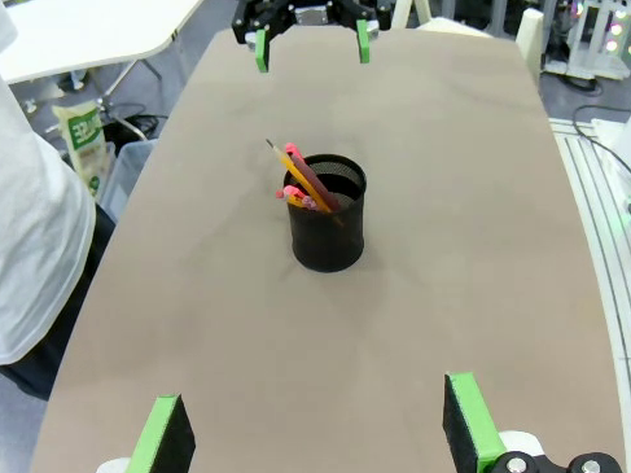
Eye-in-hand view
A straight line from the spot at (522,459) to the pen holder near (323,218) would be 36.4 cm long.
The camera is separated from the spot at (585,117) by 216.2 cm.
The depth of the spot at (575,450) is 37.2 cm.
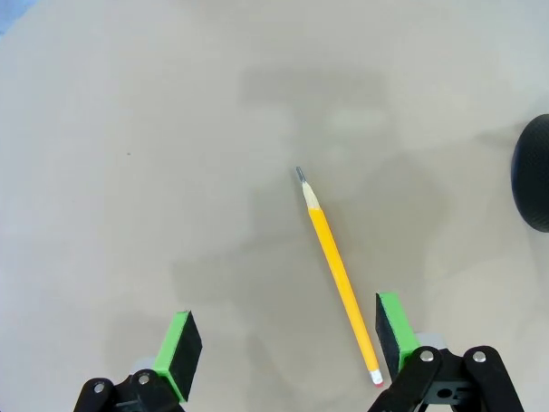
A straight line from the spot at (394,342) to the pencil near (339,273) would be 8.3 cm long.
The camera is separated from the pencil near (339,273) by 18.7 cm.
The depth of the spot at (8,197) is 20.7 cm.
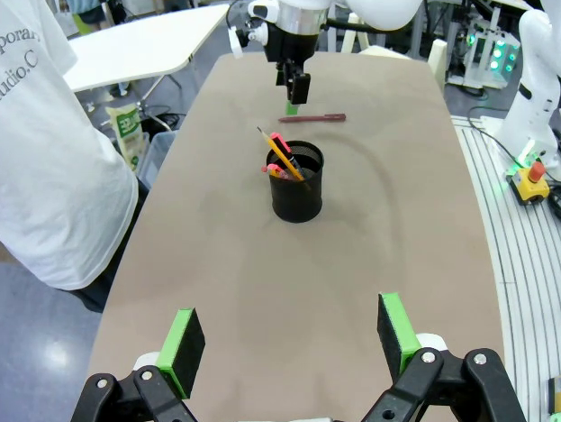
A straight line from the holder near (297,179) to the spot at (95,15) would be 274.8 cm long.
The camera is separated from the holder near (297,179) by 44.1 cm.
The depth of the spot at (31,235) is 48.6 cm.
